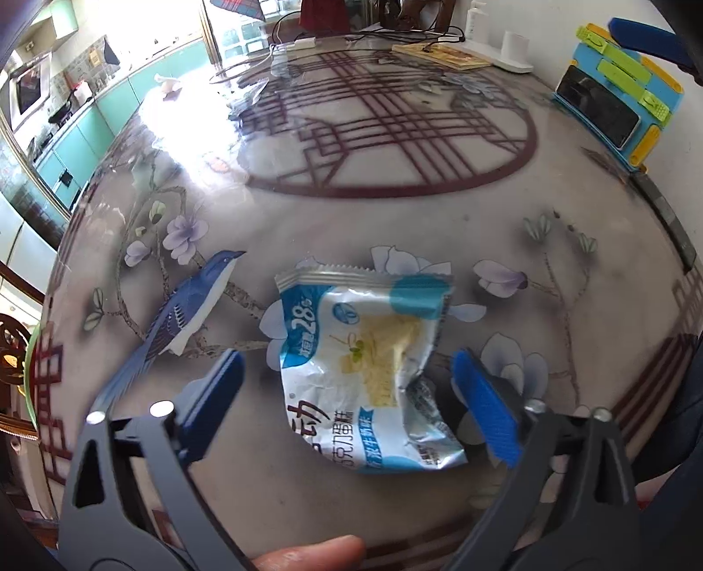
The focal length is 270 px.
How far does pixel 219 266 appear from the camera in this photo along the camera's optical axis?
0.158m

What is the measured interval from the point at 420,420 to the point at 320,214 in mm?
133

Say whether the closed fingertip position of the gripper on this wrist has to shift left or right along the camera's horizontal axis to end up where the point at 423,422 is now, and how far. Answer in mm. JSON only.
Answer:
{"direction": "right", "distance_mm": 29}

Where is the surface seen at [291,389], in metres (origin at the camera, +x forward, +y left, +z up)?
(0.105, 0.025, -0.048)

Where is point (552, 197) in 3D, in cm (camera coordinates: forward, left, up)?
(17.4, -16.9, 6.6)

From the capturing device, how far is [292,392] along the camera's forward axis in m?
0.104

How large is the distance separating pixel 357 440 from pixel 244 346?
3.01 inches

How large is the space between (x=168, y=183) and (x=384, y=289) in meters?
0.236

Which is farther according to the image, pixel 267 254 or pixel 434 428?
pixel 267 254

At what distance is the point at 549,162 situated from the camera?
19.7 centimetres

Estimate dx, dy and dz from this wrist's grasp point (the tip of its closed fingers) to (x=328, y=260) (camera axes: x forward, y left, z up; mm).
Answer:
(24, 12, 43)

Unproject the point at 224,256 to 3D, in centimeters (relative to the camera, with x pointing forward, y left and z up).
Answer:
(16.1, 8.1, 1.2)

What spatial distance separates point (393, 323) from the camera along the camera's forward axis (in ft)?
0.345

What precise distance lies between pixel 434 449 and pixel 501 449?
0.029 metres

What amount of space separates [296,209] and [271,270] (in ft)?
0.157

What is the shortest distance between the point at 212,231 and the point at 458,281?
6.46 inches

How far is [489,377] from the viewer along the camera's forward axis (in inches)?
3.32

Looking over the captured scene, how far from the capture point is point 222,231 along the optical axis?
0.172 meters

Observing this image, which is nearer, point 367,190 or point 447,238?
point 447,238

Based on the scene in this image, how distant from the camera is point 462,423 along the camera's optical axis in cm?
10.7

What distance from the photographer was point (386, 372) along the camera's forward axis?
0.104 meters

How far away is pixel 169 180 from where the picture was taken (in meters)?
0.211

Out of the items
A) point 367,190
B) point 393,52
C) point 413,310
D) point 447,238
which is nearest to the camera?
point 413,310

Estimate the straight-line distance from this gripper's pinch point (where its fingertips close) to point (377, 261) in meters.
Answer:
0.051

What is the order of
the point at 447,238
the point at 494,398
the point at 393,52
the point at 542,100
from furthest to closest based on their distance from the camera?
the point at 393,52, the point at 542,100, the point at 447,238, the point at 494,398

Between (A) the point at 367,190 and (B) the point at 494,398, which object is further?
(A) the point at 367,190

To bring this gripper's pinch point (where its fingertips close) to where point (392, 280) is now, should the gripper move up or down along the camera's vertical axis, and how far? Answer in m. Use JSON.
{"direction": "up", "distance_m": 0.033}
